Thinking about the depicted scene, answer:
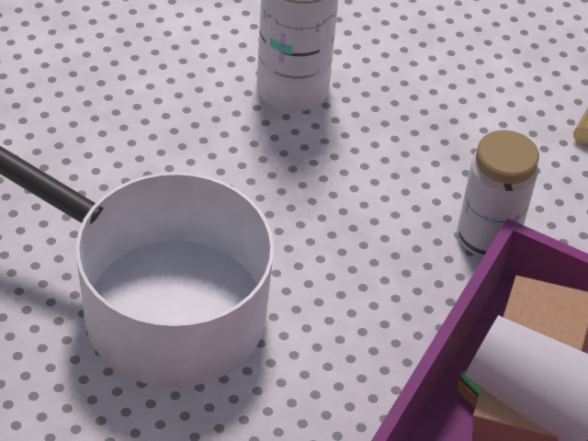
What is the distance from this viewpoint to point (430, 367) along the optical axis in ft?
4.03

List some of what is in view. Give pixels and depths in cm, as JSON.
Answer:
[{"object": "pot", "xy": [165, 271], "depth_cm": 136.8}]

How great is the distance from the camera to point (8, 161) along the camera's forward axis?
1.30 m

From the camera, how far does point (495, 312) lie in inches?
53.51

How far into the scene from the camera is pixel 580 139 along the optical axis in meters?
1.50

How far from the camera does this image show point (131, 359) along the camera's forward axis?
1.27 meters

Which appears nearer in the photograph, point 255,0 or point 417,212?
point 417,212

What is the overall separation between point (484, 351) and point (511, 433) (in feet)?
0.24

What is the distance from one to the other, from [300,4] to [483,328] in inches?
13.84

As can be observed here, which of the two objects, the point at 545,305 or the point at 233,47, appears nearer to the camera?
the point at 545,305

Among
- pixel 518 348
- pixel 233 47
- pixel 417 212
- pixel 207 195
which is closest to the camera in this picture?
pixel 518 348

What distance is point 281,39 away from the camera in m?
1.44

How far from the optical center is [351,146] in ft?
4.88

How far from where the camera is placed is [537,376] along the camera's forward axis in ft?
3.83

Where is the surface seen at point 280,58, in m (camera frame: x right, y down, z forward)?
(-0.013, -0.161, 1.462)

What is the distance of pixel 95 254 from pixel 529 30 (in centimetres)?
57.3

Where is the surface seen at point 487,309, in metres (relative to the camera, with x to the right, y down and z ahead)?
(0.178, 0.082, 1.361)

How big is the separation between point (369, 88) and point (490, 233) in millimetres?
250
